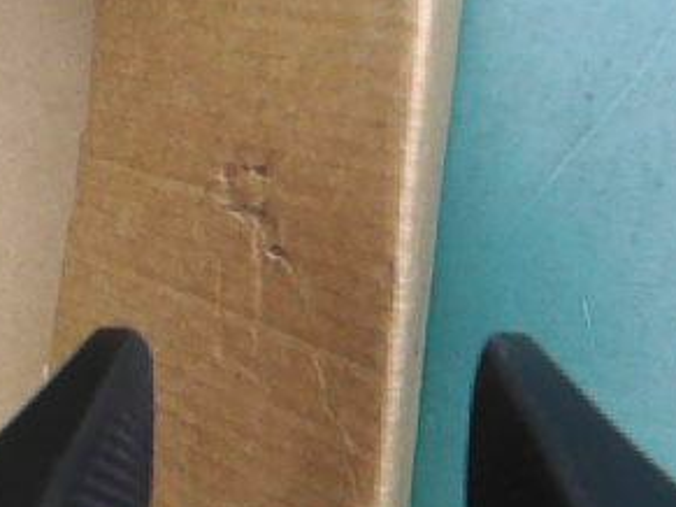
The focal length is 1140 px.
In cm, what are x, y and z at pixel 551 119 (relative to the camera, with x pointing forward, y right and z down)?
(29.7, 5.5, -3.5)

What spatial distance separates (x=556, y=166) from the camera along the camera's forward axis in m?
0.30

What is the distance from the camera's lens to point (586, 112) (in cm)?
29.6

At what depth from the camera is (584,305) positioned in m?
0.30

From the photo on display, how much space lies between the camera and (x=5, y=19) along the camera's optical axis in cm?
30.8

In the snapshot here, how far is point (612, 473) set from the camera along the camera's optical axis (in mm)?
94

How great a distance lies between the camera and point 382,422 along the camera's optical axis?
0.688 ft

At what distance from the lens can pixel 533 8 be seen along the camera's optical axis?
296 millimetres

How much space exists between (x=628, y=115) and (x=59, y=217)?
0.15 meters

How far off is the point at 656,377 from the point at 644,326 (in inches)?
0.50

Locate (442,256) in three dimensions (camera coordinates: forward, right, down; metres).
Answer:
(0.302, 0.027, 0.001)

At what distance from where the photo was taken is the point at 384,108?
205 millimetres

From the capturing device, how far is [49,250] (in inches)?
12.26

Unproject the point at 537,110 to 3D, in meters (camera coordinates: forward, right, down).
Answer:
(0.297, 0.052, -0.037)
